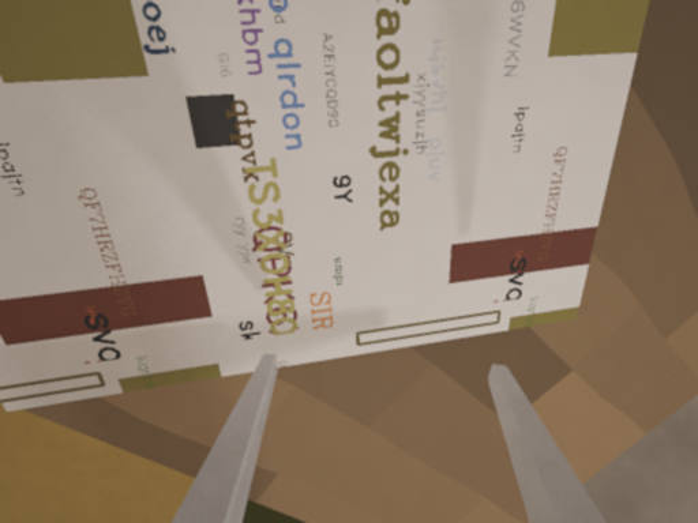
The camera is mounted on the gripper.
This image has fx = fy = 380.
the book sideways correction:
left 1.3 inches
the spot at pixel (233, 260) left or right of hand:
left
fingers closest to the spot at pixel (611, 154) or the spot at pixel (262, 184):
the spot at pixel (262, 184)
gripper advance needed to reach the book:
1.2 inches
